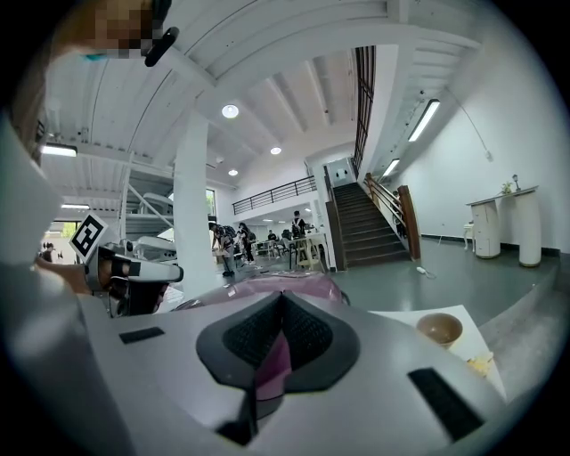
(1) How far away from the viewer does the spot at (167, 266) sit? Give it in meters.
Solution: ~0.16 m
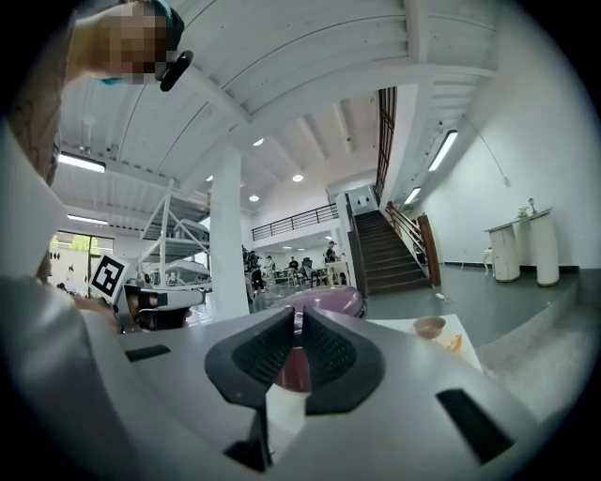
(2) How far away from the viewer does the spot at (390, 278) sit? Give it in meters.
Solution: ~2.54 m
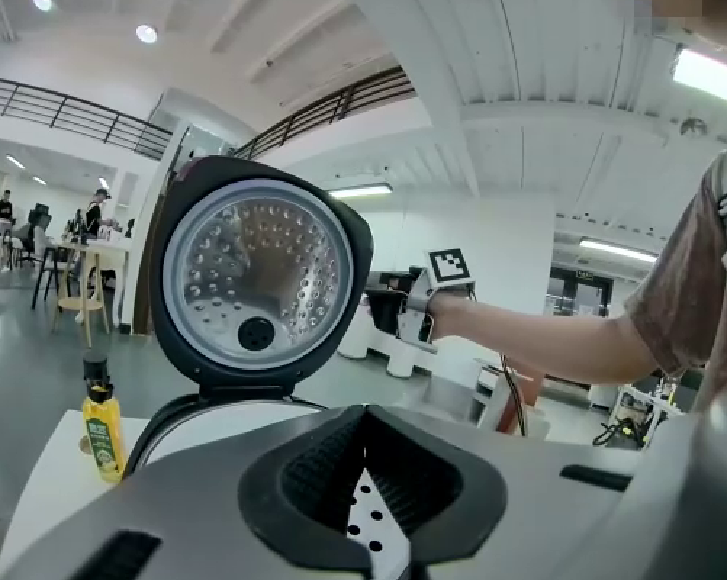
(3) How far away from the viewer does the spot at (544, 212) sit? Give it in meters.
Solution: ~2.10 m
